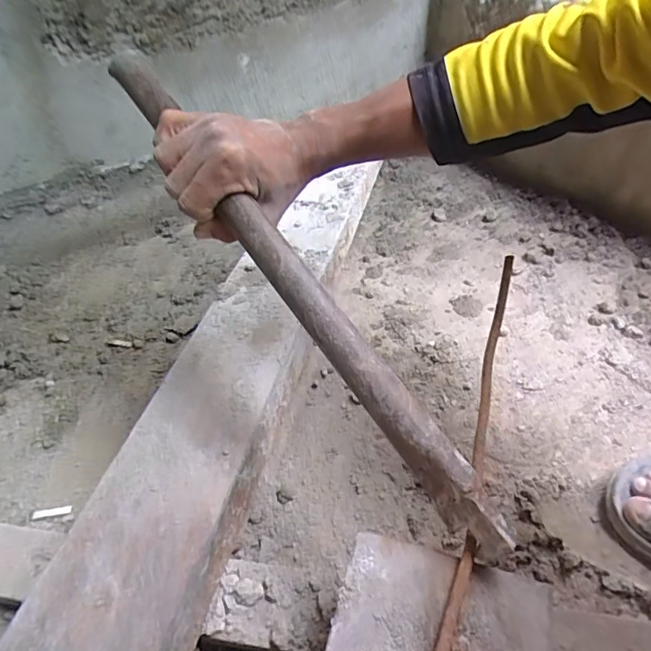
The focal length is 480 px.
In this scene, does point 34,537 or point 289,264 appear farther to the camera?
point 34,537

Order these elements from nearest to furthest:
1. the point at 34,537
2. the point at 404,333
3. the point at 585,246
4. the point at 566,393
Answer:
the point at 34,537
the point at 566,393
the point at 404,333
the point at 585,246

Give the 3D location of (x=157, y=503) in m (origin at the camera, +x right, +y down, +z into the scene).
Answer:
(-0.142, 0.151, 0.406)

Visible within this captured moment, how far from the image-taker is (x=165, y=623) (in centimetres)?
34.0

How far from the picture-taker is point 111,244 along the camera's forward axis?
0.884 m

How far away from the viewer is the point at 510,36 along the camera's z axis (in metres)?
0.346

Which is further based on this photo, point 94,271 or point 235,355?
point 94,271

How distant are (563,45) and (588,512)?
40.3 cm

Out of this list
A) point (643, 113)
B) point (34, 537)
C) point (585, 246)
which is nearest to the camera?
point (643, 113)

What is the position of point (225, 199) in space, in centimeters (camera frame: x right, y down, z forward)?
(-7.5, -9.5, 36.2)

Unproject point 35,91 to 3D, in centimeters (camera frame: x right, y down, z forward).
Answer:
(-43.3, -34.9, 71.8)

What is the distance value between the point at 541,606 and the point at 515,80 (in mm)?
348

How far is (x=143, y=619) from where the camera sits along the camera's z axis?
0.343m

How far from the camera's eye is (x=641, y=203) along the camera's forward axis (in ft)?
2.458

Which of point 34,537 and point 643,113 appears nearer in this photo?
point 643,113

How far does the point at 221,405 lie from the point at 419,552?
24.0cm

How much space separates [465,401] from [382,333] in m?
0.149

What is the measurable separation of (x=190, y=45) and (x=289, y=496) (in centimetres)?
71.0

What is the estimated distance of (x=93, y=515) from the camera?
0.404m

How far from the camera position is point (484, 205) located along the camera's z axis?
33.49 inches

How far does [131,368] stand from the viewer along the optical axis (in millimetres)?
649

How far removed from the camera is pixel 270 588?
39.7cm

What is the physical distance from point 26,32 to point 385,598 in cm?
82.5
